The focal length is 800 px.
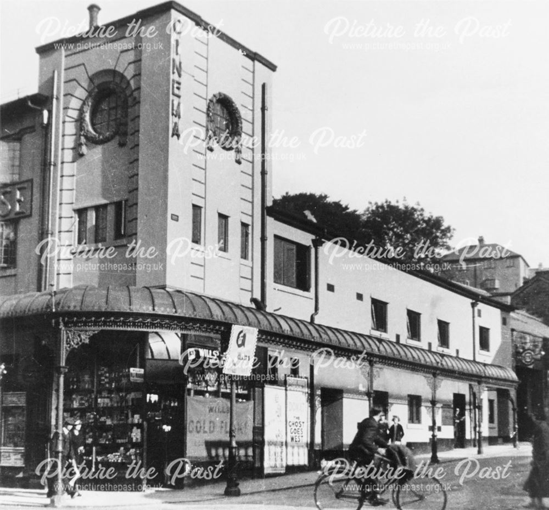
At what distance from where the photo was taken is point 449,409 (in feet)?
117

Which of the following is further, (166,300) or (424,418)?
(424,418)

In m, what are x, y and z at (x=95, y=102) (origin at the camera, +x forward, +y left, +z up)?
(23.08, 5.18, 4.43)

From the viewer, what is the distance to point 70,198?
904 inches

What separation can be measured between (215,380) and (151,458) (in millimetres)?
2678

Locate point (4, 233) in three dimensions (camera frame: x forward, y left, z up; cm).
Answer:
(2405, 815, 66)

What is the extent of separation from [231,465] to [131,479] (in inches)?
107

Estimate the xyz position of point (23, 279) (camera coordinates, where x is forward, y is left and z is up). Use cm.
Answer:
(2306, 726, -72)

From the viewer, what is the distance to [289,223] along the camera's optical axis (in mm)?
26203

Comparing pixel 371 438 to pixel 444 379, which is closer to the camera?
pixel 371 438

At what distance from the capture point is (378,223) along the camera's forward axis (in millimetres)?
51844

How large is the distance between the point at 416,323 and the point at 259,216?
1292cm

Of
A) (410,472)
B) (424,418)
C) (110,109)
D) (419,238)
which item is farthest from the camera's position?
(419,238)

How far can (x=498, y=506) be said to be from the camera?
15125 mm

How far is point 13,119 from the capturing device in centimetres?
2436

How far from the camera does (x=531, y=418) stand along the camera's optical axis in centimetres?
1581

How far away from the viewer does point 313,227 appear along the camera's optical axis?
89.7 ft

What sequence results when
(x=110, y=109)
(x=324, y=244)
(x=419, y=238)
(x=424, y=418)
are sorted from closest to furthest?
(x=110, y=109) → (x=324, y=244) → (x=424, y=418) → (x=419, y=238)

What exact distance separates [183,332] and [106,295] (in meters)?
2.07

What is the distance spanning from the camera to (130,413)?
64.6ft

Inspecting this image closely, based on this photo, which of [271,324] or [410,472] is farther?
[271,324]

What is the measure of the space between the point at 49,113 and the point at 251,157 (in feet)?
20.3

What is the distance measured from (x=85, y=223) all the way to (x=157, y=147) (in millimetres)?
3230
